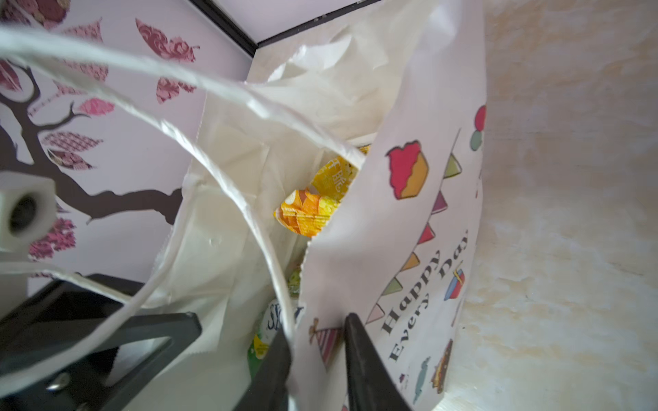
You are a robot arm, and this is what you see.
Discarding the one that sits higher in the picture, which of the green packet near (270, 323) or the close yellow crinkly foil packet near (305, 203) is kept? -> the green packet
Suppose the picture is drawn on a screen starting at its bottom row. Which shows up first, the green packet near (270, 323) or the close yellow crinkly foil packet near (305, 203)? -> the green packet
